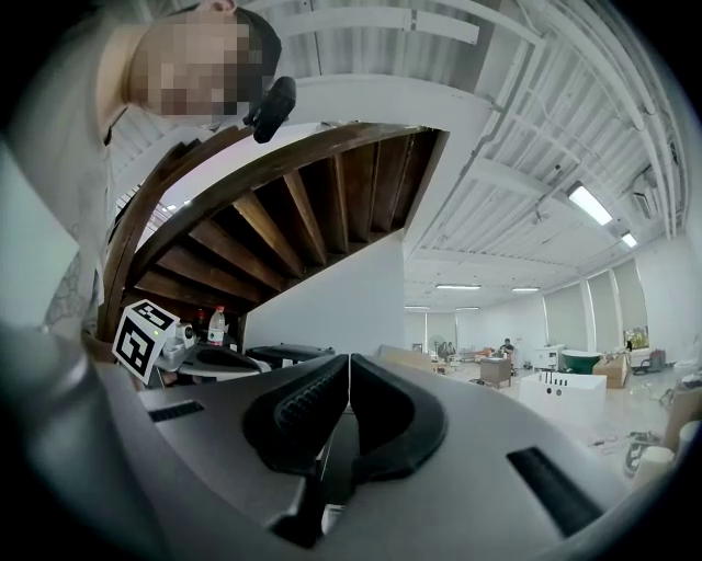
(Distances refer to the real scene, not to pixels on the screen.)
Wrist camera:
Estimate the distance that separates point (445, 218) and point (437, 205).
0.65 metres
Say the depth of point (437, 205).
1.36 metres
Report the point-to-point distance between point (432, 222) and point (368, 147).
1.12 metres
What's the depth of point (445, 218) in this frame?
1.88 metres
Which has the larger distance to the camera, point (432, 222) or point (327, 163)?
point (432, 222)
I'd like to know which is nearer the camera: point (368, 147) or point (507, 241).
point (368, 147)
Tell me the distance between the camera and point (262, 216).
0.90 metres
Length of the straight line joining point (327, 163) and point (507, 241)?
2.93 metres
